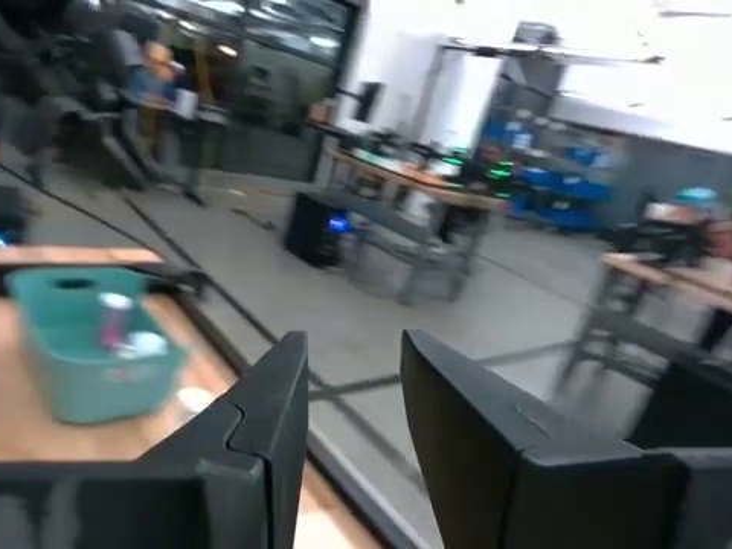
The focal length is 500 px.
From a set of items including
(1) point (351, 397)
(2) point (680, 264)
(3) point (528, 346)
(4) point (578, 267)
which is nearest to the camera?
(1) point (351, 397)

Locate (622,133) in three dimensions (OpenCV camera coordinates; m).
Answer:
(2.381, -1.318, 4.832)

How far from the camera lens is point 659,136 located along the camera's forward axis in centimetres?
468.1

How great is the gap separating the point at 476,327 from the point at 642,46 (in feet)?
10.377

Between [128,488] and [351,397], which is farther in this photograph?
[351,397]

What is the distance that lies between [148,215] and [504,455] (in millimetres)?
4061

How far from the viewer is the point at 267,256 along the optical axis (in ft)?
11.839

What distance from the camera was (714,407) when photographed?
1.865m

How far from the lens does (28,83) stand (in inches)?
14.54

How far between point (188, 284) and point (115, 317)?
0.202 m

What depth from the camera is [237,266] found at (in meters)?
3.273

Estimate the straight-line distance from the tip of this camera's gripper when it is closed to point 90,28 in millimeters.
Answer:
452

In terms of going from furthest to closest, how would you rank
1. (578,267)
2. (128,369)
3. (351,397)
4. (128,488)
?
(578,267) > (351,397) > (128,369) > (128,488)

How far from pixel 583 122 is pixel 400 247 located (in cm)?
239.5

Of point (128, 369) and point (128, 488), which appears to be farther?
point (128, 369)

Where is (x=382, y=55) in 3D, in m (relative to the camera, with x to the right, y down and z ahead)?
(0.156, -2.310, 5.229)

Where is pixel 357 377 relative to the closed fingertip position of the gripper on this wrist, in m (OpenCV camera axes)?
(-0.047, 0.470, 2.250)

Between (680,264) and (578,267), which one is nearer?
(680,264)

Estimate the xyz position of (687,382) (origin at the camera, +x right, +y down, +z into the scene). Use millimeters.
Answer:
(1189, 401, 1960)

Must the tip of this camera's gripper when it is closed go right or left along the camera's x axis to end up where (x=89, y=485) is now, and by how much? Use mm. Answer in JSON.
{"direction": "left", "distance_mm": 20}

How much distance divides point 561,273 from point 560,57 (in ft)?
6.869

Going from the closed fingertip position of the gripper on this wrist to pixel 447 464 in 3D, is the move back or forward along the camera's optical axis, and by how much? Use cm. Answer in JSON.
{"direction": "back", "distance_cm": 2.4}

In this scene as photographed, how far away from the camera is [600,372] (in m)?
3.005

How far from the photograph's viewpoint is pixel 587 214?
200.28 inches

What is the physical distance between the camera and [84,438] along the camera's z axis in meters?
0.420

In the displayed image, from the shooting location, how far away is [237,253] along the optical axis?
3464mm

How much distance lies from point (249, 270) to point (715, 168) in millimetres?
4068
